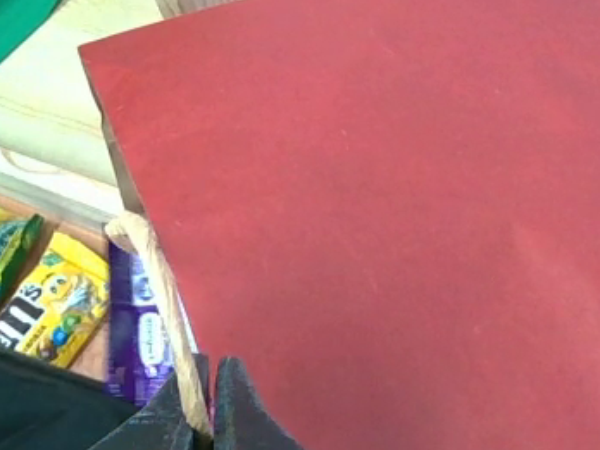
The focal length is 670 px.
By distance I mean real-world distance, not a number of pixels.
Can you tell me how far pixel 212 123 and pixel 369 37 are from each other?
7.5 centimetres

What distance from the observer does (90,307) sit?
394mm

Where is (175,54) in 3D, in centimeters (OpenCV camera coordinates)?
(-4.8, -6.5, 26.1)

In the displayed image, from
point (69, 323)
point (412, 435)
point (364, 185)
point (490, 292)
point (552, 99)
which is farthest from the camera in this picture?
point (69, 323)

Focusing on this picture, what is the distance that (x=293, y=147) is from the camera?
23.2cm

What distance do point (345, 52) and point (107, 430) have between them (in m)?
0.176

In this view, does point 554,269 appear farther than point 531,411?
Yes

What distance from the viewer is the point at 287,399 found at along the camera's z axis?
0.585ft

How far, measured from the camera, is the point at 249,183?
221mm

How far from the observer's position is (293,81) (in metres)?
0.252

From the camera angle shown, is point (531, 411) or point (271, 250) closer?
point (531, 411)

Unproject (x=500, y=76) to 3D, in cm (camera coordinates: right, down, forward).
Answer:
(7.2, -5.3, 25.6)

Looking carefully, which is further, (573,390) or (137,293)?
(137,293)

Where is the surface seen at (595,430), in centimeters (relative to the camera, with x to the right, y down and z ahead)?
(7.7, 5.4, 17.7)

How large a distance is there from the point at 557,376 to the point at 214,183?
118 millimetres

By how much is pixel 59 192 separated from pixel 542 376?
294 mm

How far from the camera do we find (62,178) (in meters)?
0.389

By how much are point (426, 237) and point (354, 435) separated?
0.069 m

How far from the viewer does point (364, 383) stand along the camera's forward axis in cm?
18.3

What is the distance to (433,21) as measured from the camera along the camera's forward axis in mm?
275

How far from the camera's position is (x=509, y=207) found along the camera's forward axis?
0.720ft

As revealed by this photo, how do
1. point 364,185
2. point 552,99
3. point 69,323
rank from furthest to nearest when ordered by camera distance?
point 69,323 → point 552,99 → point 364,185

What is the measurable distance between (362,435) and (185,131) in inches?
4.74
